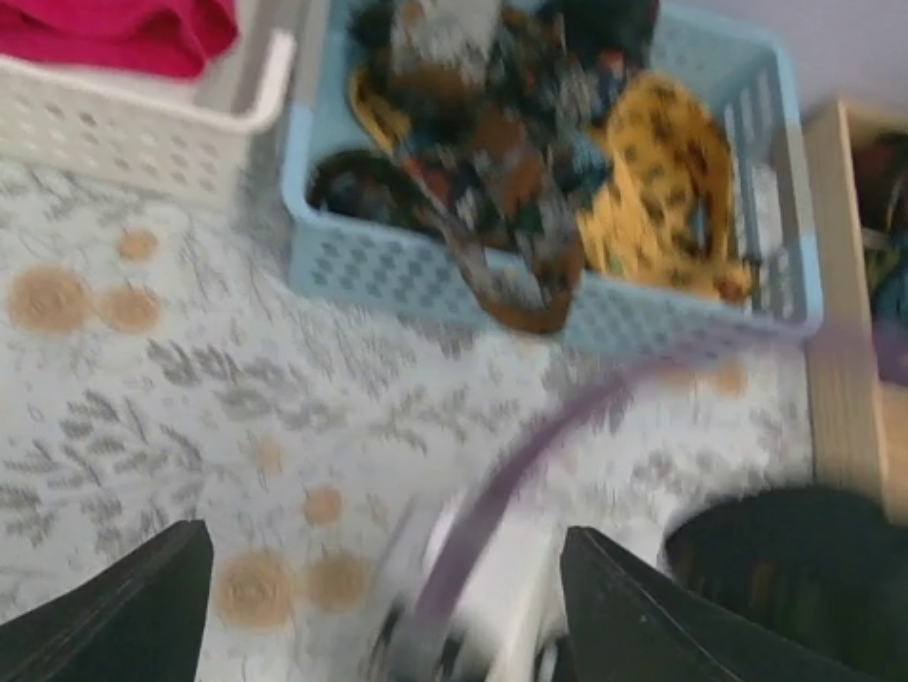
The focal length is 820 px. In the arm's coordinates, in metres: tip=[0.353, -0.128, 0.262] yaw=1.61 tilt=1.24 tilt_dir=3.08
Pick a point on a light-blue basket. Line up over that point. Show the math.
Light-blue basket: at (372, 265)
Spot straight below the gripper: (251, 665)
Offset right in the image: about 0.045 m
Offset up in the image: about 0.194 m
Image right, in the arm's axes = (cos(yaw), sin(yaw)) = (cos(1.61), sin(1.61)) = (-0.039, 0.999)
Image up, in the arm's axes = (-sin(yaw), cos(yaw)) = (-0.999, -0.039)
Move = offset right * image right + offset up * image up = 0.045 * (-0.039, 0.999) + 0.194 * (-0.999, -0.039) = (-0.196, 0.037) m
Target = tip + move = (0.353, -0.128) + (-0.196, 0.037) = (0.157, -0.091) m
Length of the move = sqrt((-0.196)^2 + 0.037^2) = 0.199 m
Lined up to begin with (within 0.02 m)? 0.199 >= 0.02, so no
